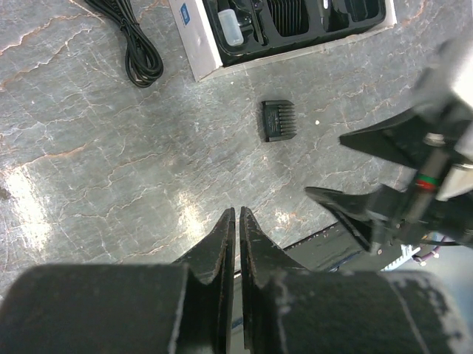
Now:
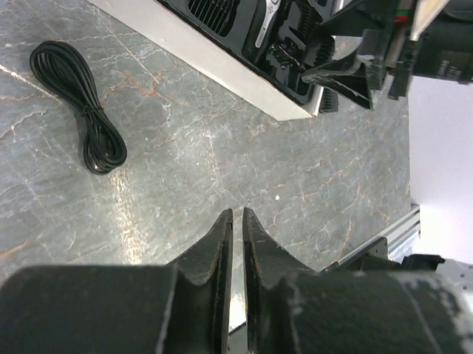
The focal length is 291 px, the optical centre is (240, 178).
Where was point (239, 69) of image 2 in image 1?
out of view
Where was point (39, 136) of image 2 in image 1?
[88, 52]
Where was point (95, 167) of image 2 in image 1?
[137, 79]
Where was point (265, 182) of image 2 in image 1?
[303, 106]
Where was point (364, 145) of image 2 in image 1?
[416, 73]
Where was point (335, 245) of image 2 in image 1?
[386, 179]
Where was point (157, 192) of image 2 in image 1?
[195, 108]
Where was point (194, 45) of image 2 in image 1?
out of view
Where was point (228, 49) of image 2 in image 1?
out of view
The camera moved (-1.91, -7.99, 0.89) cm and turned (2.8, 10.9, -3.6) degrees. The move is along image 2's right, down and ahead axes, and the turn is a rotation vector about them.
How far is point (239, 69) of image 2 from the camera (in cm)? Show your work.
In image 1: out of view, so can't triangulate
Depth by eye ≈ 28.6 cm
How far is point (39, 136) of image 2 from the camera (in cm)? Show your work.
In image 1: (88, 52)
Lens distortion: small
Without the rotation = (88, 52) rotated by (-2.8, -10.9, 3.6) degrees = (23, 42)
Disparity in y = 42 - 136 = -94 px
Pixels from centre = 42 - 178 = -136 px
Depth = (focal length × move down - pixels from centre × move ahead) / disparity = (291 × (-7.99) - (-136) × 0.89) / (-94) = (-2325.09 - (-121.04)) / (-94) = -2204.05 / (-94) = 23.4 cm
